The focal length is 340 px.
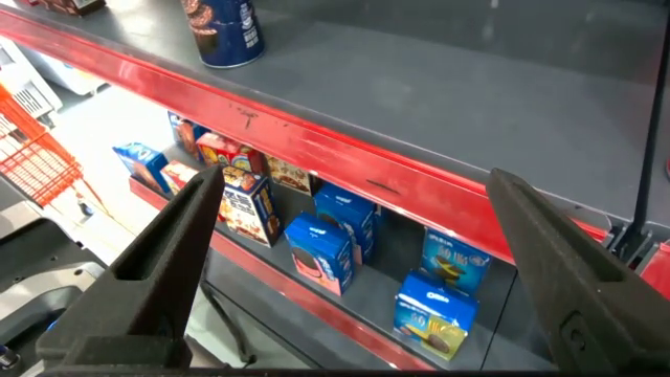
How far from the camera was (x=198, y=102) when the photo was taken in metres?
0.335

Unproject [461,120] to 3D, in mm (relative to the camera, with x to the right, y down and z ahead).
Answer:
(92, -49, 246)

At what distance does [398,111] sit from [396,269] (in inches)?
15.37

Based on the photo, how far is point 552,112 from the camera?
9.44 inches

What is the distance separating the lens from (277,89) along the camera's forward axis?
30.2cm

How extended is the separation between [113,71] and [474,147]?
1.364 feet

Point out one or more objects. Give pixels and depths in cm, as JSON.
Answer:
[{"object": "orange cart", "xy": [30, 157], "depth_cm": 117.2}]

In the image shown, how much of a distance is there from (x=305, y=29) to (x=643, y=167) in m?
0.317

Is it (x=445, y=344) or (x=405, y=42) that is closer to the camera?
(x=405, y=42)

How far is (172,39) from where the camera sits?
0.389 metres

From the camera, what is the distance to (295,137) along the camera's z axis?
0.280 metres

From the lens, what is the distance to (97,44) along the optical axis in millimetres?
411

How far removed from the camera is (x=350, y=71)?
0.307m

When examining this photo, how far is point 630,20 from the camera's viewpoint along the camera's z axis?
302 millimetres

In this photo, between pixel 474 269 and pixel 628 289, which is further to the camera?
pixel 474 269

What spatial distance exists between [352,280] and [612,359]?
53.7cm

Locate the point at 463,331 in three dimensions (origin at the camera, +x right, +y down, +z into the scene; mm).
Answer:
(156, 172, 408)

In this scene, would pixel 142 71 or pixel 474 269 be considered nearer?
pixel 142 71
